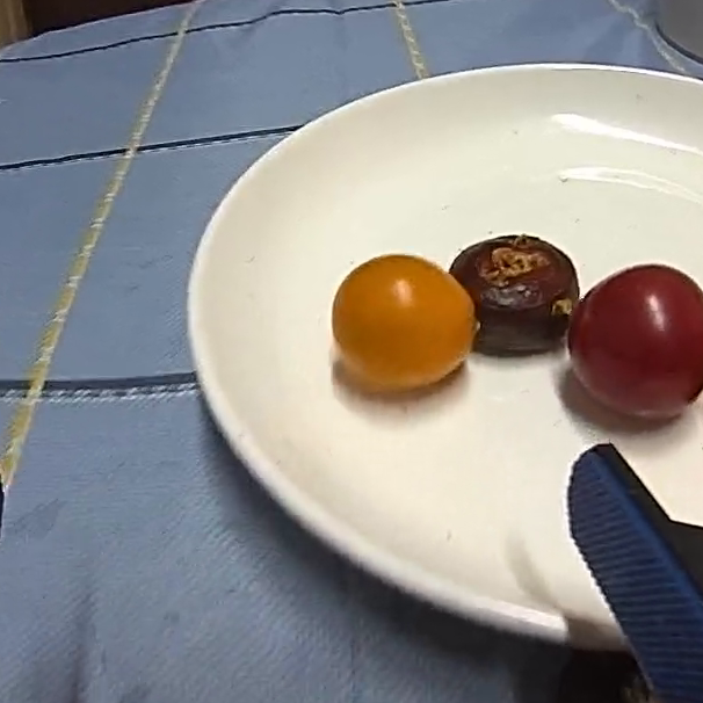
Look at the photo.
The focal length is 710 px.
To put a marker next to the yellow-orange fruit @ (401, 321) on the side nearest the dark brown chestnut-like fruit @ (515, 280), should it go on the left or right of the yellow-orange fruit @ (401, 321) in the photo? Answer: right
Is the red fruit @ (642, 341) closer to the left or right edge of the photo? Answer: right
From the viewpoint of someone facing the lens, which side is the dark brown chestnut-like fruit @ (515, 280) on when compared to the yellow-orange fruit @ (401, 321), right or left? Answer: left
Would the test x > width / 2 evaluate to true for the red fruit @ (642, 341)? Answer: yes
